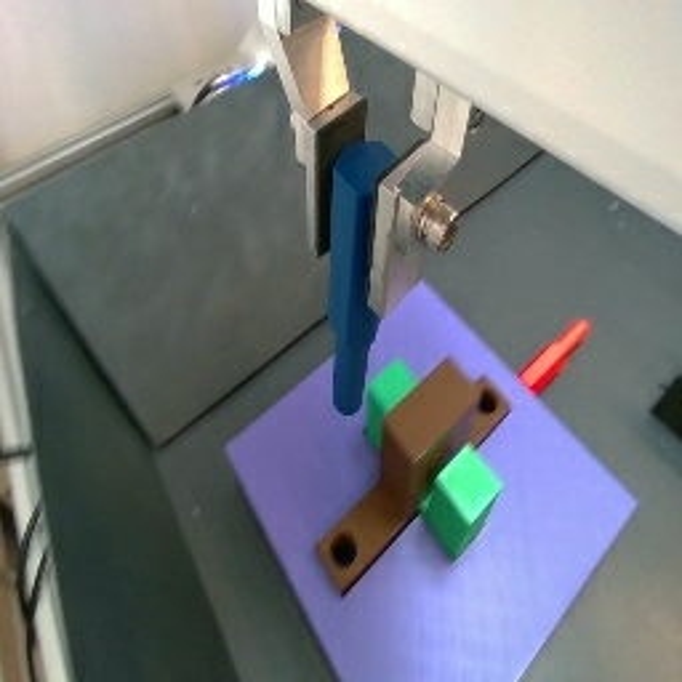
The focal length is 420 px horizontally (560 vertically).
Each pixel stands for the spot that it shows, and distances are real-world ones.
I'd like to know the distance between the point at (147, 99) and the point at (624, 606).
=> approx. 882 millimetres
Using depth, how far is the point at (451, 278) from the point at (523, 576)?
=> approx. 281 millimetres
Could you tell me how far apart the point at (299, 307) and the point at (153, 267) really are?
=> approx. 152 millimetres
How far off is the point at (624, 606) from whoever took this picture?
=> approx. 324 millimetres
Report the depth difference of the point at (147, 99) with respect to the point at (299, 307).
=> approx. 312 millimetres
